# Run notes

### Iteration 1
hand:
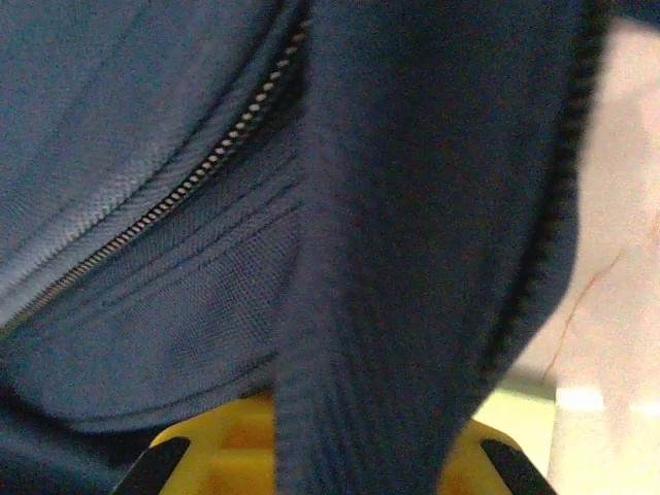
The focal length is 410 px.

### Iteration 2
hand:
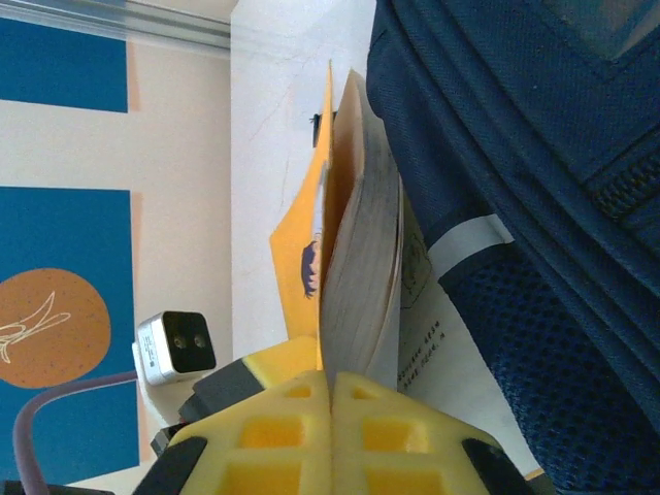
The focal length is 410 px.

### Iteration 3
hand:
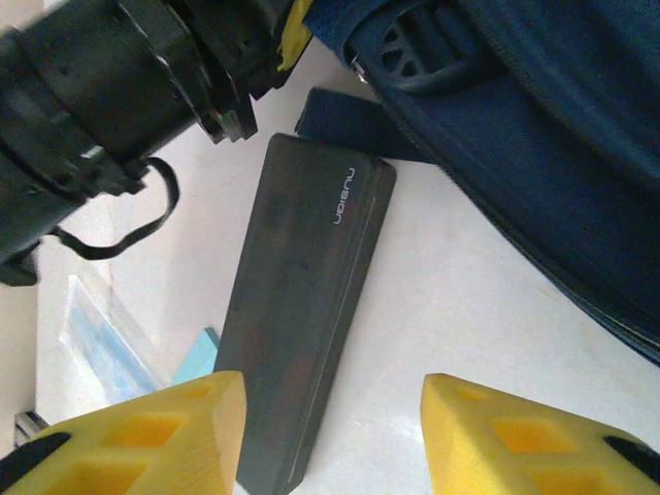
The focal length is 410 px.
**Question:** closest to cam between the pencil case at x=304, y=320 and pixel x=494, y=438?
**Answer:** Pixel x=494, y=438

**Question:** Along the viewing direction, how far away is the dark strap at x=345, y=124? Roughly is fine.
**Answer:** 8 inches

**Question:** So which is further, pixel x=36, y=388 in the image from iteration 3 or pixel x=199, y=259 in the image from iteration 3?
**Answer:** Pixel x=36, y=388 in the image from iteration 3

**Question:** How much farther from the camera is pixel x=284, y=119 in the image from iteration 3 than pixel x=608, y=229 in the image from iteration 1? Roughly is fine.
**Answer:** 5 inches

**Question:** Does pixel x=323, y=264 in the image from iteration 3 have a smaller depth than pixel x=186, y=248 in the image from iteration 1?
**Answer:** No

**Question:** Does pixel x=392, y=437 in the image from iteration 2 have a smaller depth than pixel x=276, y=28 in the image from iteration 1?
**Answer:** Yes

